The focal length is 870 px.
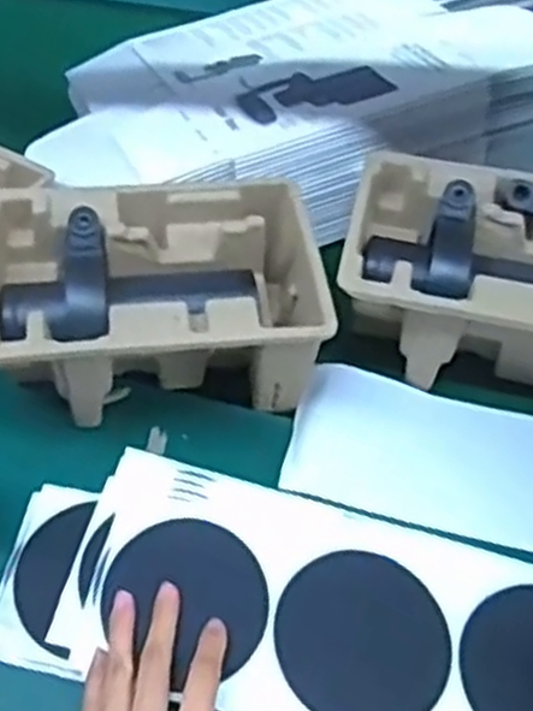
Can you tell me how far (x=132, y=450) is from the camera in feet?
1.947

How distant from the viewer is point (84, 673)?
1.671 feet

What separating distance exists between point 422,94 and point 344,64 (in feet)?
0.262

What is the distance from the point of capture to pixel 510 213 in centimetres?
61.6

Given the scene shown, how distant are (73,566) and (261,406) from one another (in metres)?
0.163

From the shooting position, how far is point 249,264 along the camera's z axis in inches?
23.96

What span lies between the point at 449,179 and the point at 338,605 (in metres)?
0.301

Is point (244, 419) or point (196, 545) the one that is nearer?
point (196, 545)

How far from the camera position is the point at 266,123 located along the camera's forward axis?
2.205ft

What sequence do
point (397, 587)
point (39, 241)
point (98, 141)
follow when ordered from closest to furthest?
point (397, 587), point (39, 241), point (98, 141)

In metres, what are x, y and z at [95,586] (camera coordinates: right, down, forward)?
(-0.101, 0.133, 0.532)

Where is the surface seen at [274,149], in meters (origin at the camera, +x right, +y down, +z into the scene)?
(0.007, -0.158, 0.657)

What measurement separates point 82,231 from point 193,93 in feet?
0.657

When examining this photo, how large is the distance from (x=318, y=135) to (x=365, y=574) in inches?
12.61

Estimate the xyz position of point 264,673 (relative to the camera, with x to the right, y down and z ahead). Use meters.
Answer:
(-0.003, 0.169, 0.507)

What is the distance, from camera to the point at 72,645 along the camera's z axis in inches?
20.30

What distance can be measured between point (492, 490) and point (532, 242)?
0.597 feet

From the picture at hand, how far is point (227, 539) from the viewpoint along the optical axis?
1.817 feet

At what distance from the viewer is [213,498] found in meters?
0.573

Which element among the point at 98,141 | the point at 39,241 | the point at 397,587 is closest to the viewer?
the point at 397,587

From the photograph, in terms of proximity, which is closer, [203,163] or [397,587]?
[397,587]

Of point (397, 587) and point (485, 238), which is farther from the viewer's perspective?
point (485, 238)

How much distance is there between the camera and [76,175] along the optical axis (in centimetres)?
65.4
